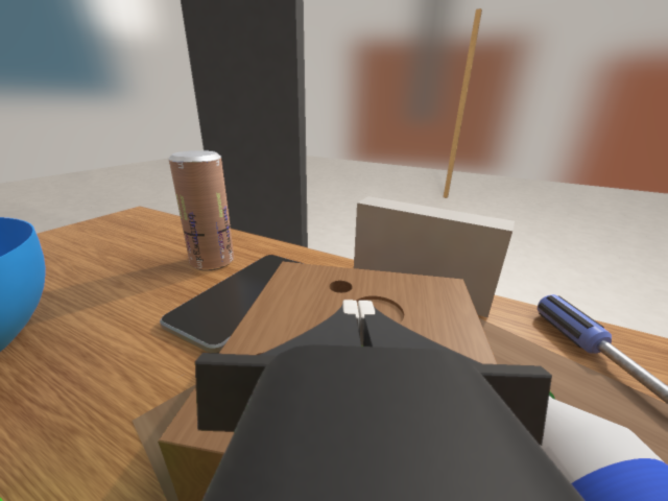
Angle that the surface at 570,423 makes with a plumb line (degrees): 55°
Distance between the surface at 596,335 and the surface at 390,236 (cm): 19 centimeters
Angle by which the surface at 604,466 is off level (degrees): 22°
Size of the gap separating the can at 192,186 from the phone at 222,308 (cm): 3 centimeters
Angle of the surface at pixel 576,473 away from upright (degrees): 47°
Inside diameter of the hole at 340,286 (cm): 2 centimeters
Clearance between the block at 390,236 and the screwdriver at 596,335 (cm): 4 centimeters
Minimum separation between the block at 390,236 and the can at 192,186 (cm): 15 centimeters
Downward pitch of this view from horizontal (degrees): 25°
